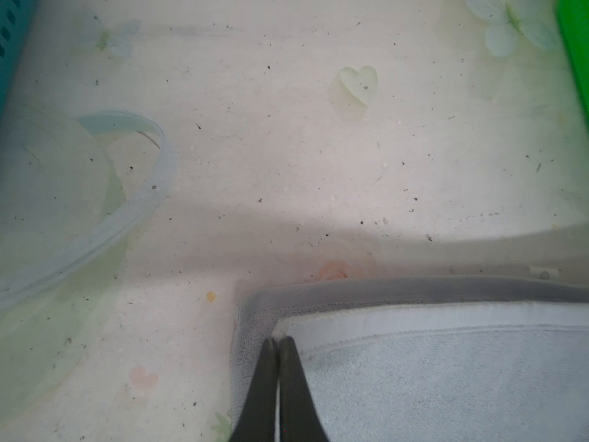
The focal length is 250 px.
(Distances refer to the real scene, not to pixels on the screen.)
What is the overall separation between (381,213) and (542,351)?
0.151m

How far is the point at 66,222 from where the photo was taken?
14.9cm

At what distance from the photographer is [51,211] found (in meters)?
0.147

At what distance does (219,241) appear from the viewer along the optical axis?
0.553 ft

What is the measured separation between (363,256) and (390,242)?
2.5 cm

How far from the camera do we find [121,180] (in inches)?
6.24

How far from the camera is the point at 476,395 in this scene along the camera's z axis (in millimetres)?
176

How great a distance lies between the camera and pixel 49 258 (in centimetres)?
14.4

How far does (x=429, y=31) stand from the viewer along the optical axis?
0.231 metres

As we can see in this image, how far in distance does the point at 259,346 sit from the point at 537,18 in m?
0.394

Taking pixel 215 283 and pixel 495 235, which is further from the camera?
pixel 495 235

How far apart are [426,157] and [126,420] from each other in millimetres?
274

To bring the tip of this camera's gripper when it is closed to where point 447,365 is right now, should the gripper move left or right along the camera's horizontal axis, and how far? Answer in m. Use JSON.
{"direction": "right", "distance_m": 0.107}

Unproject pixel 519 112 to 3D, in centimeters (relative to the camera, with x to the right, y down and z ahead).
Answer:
(20.9, -9.5, 24.3)

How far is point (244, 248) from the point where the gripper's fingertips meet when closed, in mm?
87

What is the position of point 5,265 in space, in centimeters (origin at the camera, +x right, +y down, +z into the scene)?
(-17.4, 2.5, 13.9)

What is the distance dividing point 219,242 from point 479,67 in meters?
0.277

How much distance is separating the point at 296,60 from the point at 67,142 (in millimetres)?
173

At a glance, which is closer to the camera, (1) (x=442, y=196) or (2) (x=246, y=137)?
(2) (x=246, y=137)

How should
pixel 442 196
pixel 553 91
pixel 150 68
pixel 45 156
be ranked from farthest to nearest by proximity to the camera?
pixel 553 91 → pixel 442 196 → pixel 150 68 → pixel 45 156

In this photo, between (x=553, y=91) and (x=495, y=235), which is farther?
(x=553, y=91)

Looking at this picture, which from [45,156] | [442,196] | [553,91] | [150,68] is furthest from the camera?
[553,91]

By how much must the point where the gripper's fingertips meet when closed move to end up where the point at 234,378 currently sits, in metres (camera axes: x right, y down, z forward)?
(-0.032, 0.046, 0.064)

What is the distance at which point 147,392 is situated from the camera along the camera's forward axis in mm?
149

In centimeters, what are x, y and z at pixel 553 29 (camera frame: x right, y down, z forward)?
(26.4, -18.3, 26.6)

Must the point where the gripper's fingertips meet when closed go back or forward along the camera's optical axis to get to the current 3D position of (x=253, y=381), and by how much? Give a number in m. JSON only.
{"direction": "back", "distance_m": 0.022}

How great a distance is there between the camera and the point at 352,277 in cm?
18.7
